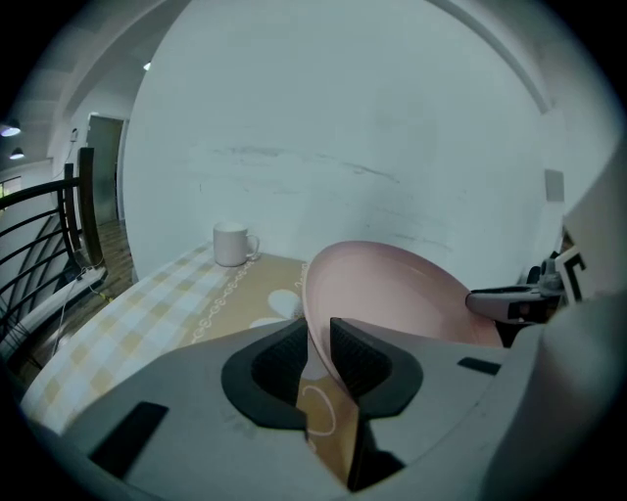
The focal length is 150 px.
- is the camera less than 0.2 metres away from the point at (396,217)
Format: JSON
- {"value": false}
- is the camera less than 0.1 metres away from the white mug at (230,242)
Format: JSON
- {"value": false}
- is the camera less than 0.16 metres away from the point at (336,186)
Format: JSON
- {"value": false}
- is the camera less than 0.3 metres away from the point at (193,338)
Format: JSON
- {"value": true}
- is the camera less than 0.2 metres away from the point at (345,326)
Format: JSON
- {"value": true}
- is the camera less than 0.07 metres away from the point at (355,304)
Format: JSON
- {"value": false}
